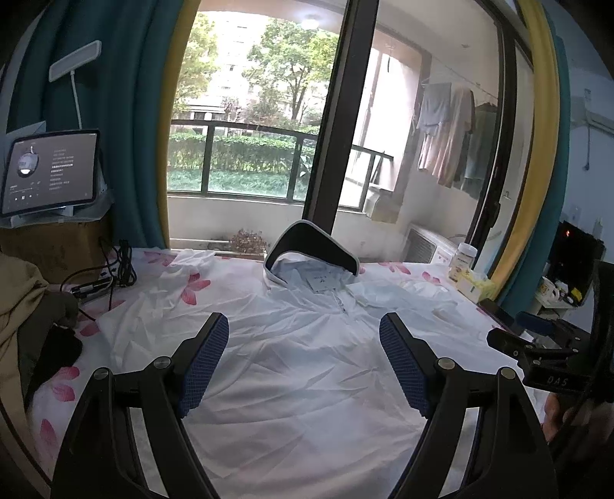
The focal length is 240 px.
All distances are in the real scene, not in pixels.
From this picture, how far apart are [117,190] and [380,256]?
7.752ft

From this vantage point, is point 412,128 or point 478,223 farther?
point 412,128

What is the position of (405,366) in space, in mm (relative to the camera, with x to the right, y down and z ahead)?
(40, 46, 81)

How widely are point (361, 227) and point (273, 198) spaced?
86.8 cm

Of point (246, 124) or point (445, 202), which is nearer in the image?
point (246, 124)

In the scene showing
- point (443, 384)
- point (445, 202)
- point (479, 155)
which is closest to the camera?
point (443, 384)

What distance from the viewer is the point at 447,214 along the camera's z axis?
6.772 ft

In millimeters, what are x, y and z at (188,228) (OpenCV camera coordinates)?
(-941, -187, 1765)

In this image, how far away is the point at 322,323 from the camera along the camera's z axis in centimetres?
38.7

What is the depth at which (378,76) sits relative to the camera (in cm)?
168.0

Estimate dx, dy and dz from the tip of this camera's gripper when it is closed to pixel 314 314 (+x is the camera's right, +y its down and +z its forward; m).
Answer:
(0.018, 0.073, 0.266)

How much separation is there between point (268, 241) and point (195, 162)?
2.927 feet

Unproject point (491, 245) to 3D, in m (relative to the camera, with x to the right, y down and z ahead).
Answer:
(0.932, -0.028, 0.916)

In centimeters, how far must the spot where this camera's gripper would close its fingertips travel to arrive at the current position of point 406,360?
6.4

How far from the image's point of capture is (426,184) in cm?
210.0

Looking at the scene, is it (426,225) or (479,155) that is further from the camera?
(426,225)

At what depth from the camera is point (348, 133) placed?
0.530 metres

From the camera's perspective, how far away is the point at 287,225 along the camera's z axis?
6.538 feet

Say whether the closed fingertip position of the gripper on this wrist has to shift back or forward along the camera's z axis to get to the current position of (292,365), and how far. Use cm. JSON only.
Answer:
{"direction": "forward", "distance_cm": 16.6}

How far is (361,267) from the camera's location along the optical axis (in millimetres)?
609

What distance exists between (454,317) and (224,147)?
6.104ft

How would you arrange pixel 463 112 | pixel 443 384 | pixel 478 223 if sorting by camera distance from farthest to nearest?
pixel 463 112 → pixel 478 223 → pixel 443 384

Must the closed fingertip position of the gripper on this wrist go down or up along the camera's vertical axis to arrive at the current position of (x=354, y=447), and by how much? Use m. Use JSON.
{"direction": "down", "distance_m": 0.183}

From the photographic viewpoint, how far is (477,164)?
137.3 centimetres

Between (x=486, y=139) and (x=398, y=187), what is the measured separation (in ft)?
3.220

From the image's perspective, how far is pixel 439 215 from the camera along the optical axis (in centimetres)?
217.7

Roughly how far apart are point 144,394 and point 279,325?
0.321 meters
